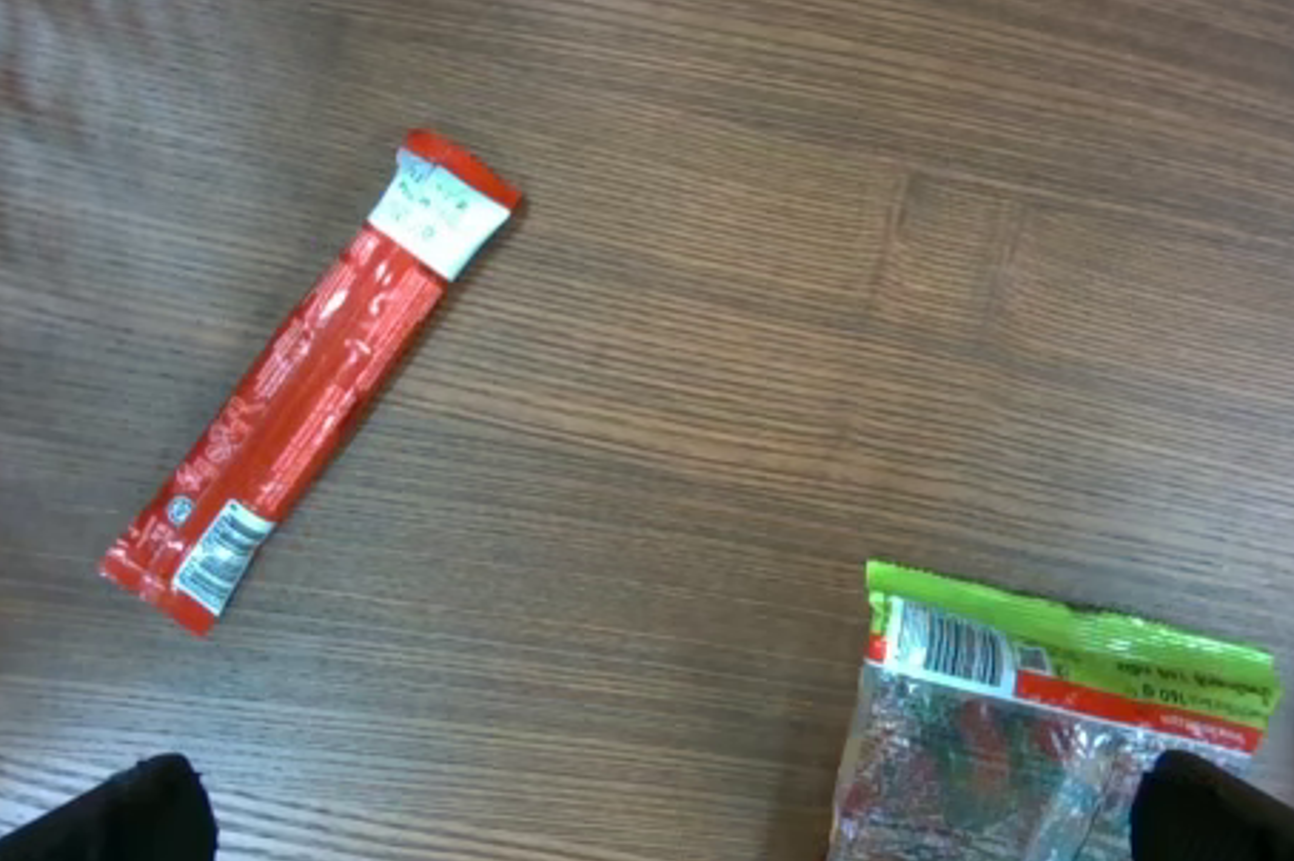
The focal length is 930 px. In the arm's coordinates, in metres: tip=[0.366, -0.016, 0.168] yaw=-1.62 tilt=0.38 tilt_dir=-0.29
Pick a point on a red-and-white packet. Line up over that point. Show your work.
Red-and-white packet: at (178, 560)
Spot straight below the gripper: (616, 540)
Error right in the image ≈ -0.121 m
Error up in the image ≈ -0.004 m
Image right, in the arm's axes = (cos(yaw), sin(yaw)) = (cos(-1.62), sin(-1.62)) = (-0.049, -0.999)
Image up, in the arm's axes = (-sin(yaw), cos(yaw)) = (0.999, -0.049)
Move = error right * image right + error up * image up = -0.121 * (-0.049, -0.999) + (-0.004) * (0.999, -0.049) = (0.002, 0.121) m
Target = tip + move = (0.366, -0.016) + (0.002, 0.121) = (0.368, 0.105) m
Length of the move = sqrt(0.002^2 + 0.121^2) = 0.121 m
Lined up already (within 0.02 m)? 0.121 >= 0.02, so no
